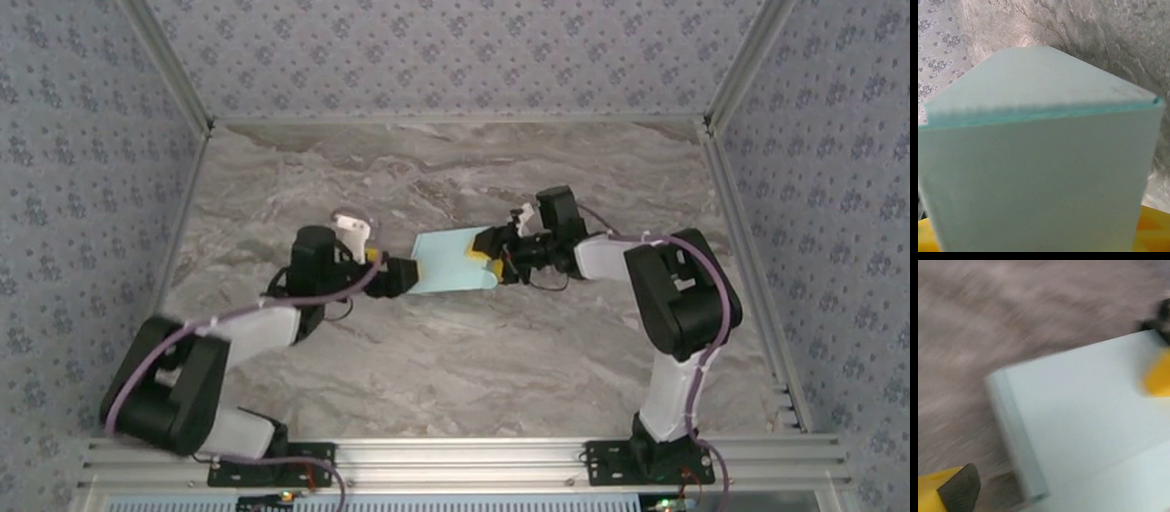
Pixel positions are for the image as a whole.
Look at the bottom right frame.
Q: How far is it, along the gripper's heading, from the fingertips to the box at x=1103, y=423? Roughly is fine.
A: Roughly 7 cm
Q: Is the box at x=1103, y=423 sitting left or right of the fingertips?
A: Right
